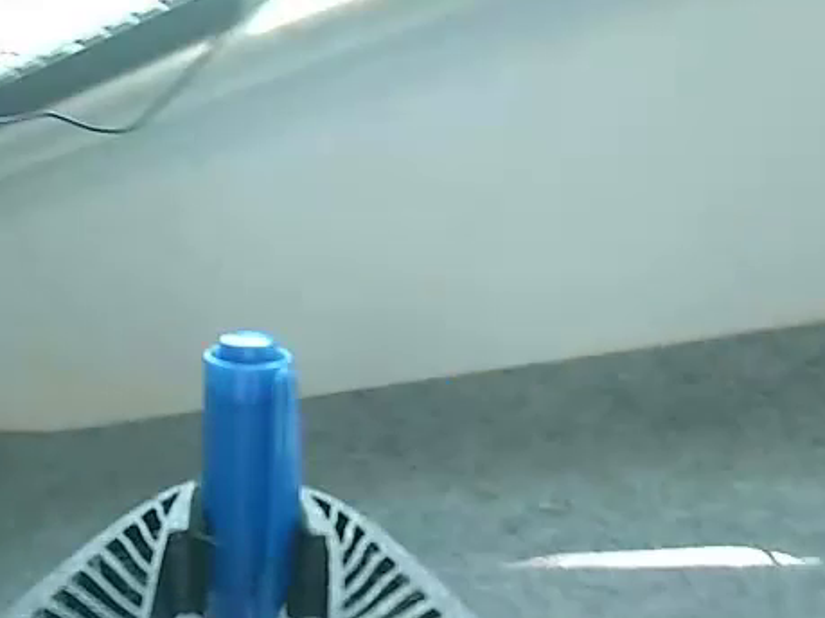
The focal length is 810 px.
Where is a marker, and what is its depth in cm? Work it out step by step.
Position in the image: (250, 464)
Edge pixels: (211, 558), (292, 558)
Span in the image = 292 - 211 = 81 px
Real span ~ 1.2 cm
Depth = focal length * real span / span in the image = 810 * 1.2 / 81 = 12.0 cm
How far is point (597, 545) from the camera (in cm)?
41.2
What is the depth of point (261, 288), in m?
0.564
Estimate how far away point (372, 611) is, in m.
0.101
